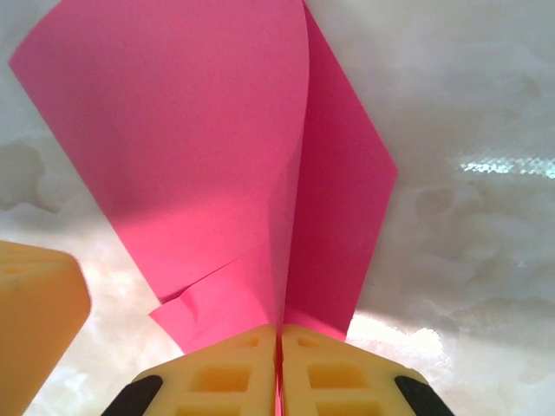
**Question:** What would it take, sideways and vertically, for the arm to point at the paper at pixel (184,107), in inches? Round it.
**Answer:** left 1 inch, up 2 inches

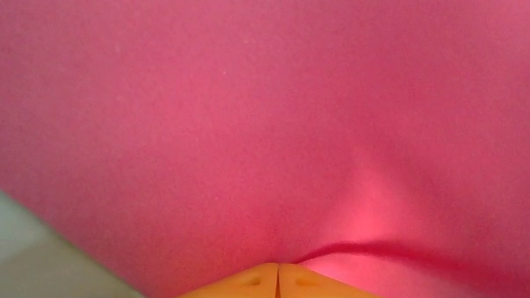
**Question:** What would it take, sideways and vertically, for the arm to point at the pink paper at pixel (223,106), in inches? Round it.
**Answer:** left 0 inches, up 2 inches

